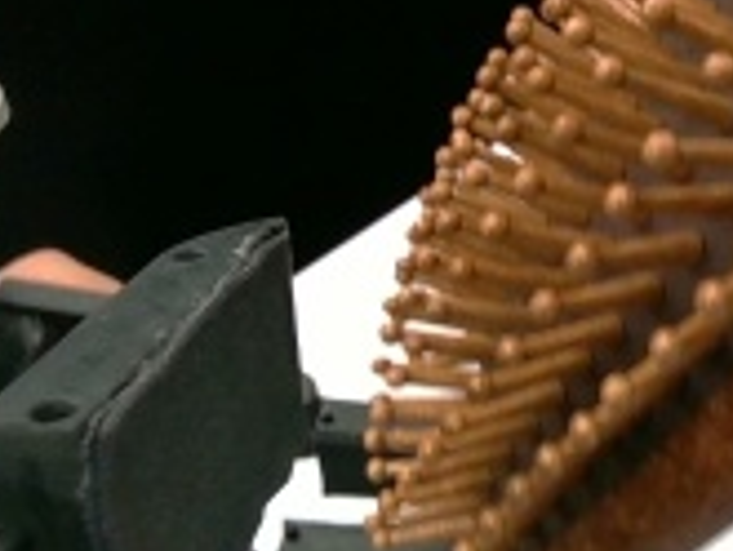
What's the depth to the spot at pixel 6,171? Roughly is fine. Tell me briefly.
=> Estimated at 49 inches.
Check if the spot at pixel 295,544 is closer to camera than the spot at pixel 313,64.
=> Yes.
How far is the spot at pixel 295,544 to the spot at pixel 330,339? Roughly is fine. Answer in a sentence.
=> I get 10 inches.
Which is the far one, the spot at pixel 24,313 or the spot at pixel 717,451? Answer in a sentence.
=> My answer is the spot at pixel 24,313.
How far is the spot at pixel 24,313 to the spot at pixel 313,64? Roughly is fine. Tell me briefly.
=> ~45 inches
Are the camera and the spot at pixel 330,339 separated by more than 9.3 inches?
=> Yes.
Looking at this photo, what's the depth of the spot at pixel 299,202? Roughly is fine. Tell me briefly.
=> Approximately 54 inches.
